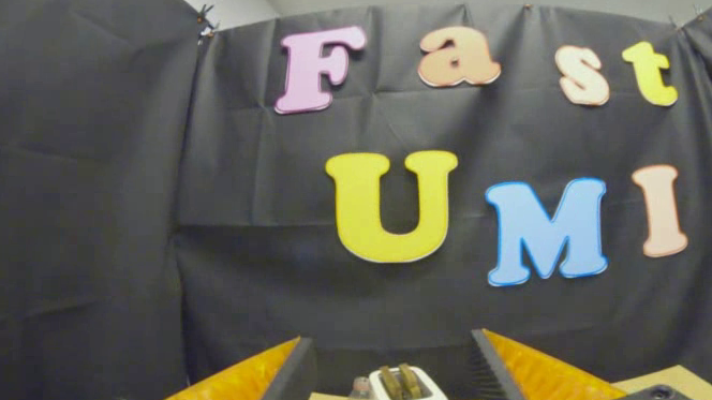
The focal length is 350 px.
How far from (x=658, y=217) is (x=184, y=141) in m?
1.629

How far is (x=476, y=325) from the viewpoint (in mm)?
855

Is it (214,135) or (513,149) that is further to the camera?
(214,135)

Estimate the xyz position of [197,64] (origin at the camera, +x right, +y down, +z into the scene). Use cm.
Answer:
(-65.8, -61.2, 119.1)

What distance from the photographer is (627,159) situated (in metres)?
0.813

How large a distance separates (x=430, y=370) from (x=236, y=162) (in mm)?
948

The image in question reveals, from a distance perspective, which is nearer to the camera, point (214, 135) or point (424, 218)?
point (424, 218)

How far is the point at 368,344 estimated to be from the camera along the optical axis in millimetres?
903

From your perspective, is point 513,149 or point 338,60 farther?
point 338,60

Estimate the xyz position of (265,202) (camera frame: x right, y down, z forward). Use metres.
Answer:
(-0.280, 0.009, 1.032)

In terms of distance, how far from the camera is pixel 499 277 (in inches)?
34.04

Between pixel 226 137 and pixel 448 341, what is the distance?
101.8cm

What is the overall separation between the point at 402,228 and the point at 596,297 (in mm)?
631

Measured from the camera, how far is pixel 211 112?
45.03 inches

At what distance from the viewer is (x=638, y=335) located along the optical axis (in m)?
0.706

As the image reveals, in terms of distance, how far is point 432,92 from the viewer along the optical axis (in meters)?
1.013

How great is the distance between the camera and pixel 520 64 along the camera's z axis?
0.962 m

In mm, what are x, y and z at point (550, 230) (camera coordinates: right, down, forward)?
(544, 101, 849)

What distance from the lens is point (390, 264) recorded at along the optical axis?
0.931 meters

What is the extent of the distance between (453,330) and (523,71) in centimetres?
94.7

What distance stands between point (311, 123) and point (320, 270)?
51.9 cm
